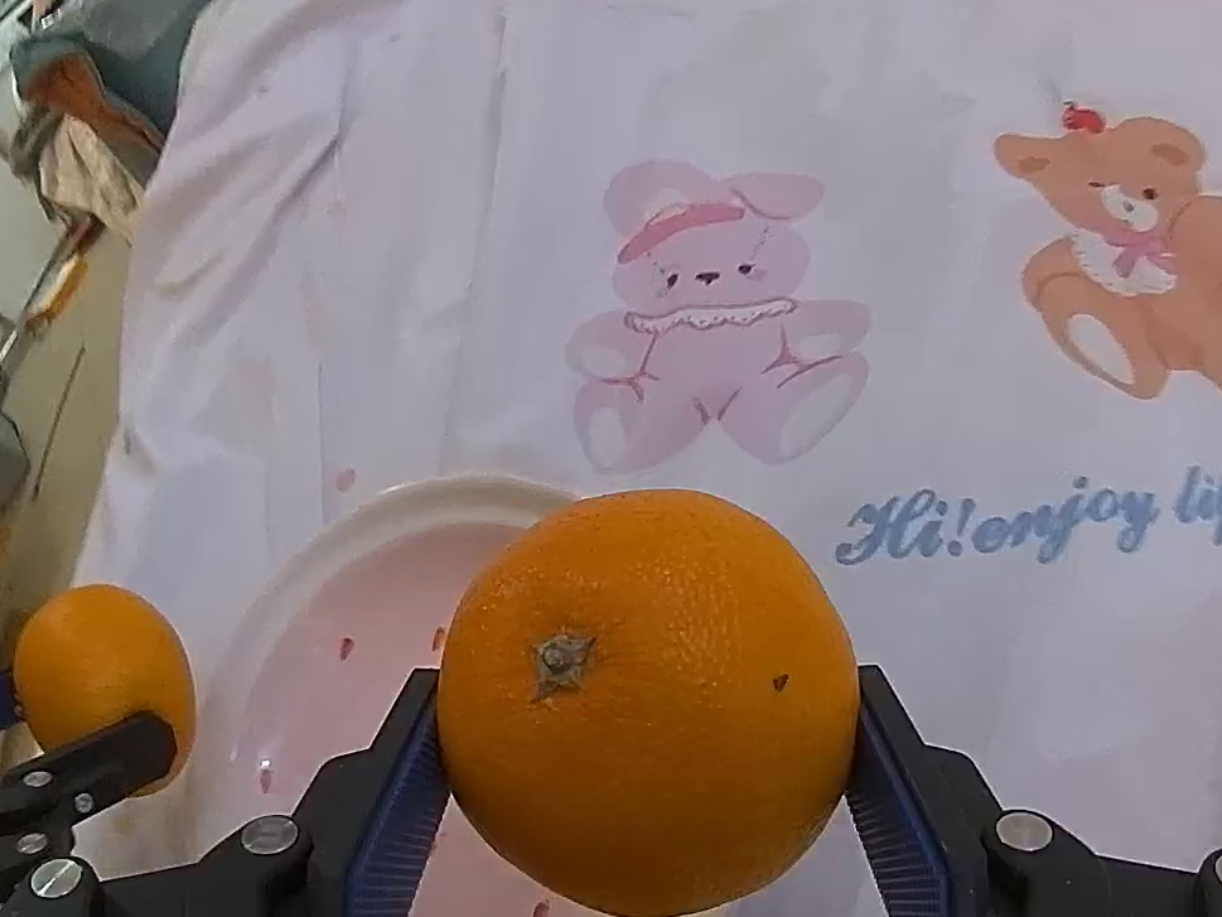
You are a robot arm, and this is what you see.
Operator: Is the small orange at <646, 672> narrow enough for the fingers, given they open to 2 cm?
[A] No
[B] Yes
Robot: [A]
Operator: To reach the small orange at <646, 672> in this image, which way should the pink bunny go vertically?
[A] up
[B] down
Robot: [B]
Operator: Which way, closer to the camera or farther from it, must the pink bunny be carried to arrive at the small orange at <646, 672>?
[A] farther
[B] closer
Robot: [B]
